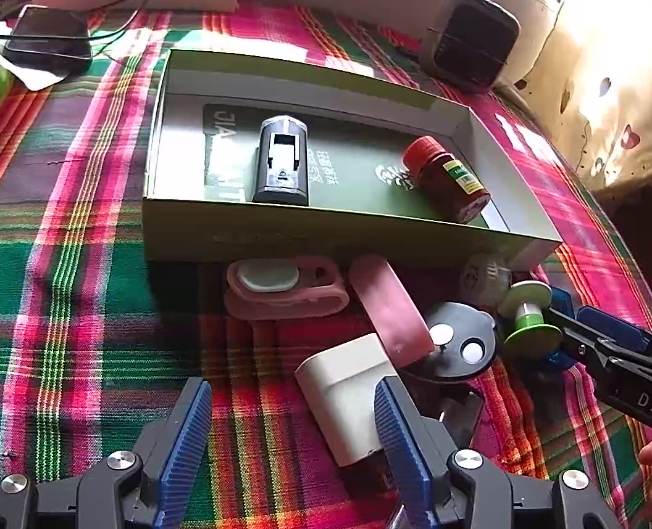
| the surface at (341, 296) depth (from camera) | 15 cm |
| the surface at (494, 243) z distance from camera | 19 cm |
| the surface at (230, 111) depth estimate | 23 cm |
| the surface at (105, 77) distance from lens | 22 cm |
